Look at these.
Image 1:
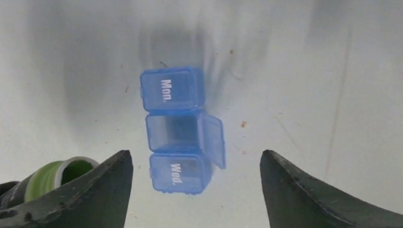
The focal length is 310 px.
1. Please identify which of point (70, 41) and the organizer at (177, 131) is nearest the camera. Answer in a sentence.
Comparing point (70, 41) with the organizer at (177, 131), the nearer to the camera is the organizer at (177, 131).
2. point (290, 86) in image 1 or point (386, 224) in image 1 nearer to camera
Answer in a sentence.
From the camera's viewpoint, the closer of point (290, 86) in image 1 and point (386, 224) in image 1 is point (386, 224) in image 1.
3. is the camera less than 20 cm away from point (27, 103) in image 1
No.
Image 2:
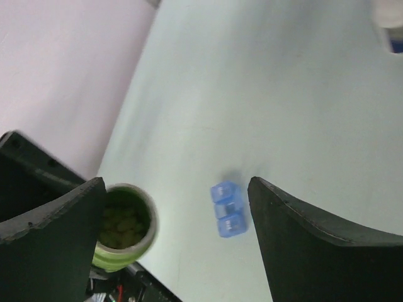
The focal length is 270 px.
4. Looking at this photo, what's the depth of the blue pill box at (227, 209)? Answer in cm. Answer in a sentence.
From where the picture was taken, the blue pill box at (227, 209) is about 43.9 cm away.
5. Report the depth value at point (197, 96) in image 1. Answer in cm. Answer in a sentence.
Point (197, 96) in image 1 sits 20.7 cm from the camera.
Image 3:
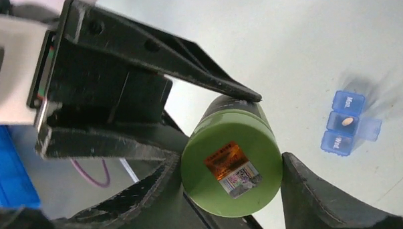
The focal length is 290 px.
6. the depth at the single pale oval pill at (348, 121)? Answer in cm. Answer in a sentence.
The single pale oval pill at (348, 121) is at a depth of 36.7 cm.
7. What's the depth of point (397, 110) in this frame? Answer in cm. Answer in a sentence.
In camera coordinates, point (397, 110) has a depth of 35.4 cm.
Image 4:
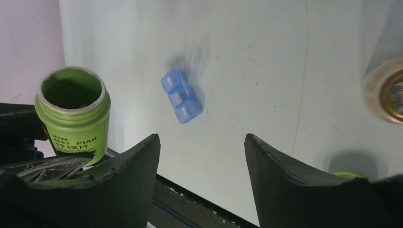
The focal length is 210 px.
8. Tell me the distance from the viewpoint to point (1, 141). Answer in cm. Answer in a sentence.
The picture puts point (1, 141) at a depth of 20.2 cm.
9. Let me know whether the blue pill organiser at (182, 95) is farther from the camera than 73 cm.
No.
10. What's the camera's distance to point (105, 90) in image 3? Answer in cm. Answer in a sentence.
Looking through the camera, point (105, 90) in image 3 is about 20.1 cm away.
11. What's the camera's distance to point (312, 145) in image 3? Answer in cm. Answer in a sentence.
Looking through the camera, point (312, 145) in image 3 is about 40.7 cm away.
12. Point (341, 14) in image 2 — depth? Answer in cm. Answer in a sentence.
Seen from the camera, point (341, 14) in image 2 lies at a depth of 43.4 cm.
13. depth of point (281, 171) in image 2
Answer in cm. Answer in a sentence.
Along the camera's viewing axis, point (281, 171) in image 2 is 42.0 cm out.
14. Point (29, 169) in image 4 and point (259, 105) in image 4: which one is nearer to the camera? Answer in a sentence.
Looking at point (29, 169) in image 4 and point (259, 105) in image 4, the camera sits closer to point (29, 169) in image 4.
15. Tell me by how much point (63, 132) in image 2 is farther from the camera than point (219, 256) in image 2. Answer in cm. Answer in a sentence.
The front-to-back separation from point (219, 256) in image 2 back to point (63, 132) in image 2 is 30.0 cm.
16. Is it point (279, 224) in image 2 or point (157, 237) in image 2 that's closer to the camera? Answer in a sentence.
Between point (157, 237) in image 2 and point (279, 224) in image 2, the nearer to the camera turns out to be point (279, 224) in image 2.
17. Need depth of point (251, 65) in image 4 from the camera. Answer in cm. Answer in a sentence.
The range from the camera to point (251, 65) in image 4 is 27.4 cm.
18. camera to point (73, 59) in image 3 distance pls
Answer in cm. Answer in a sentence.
From the lens, point (73, 59) in image 3 is about 17.7 cm away.
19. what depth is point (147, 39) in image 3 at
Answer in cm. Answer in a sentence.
Judging by eye, point (147, 39) in image 3 is 17.9 cm from the camera.
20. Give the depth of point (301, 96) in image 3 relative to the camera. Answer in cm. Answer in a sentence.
From the lens, point (301, 96) in image 3 is about 42.3 cm away.
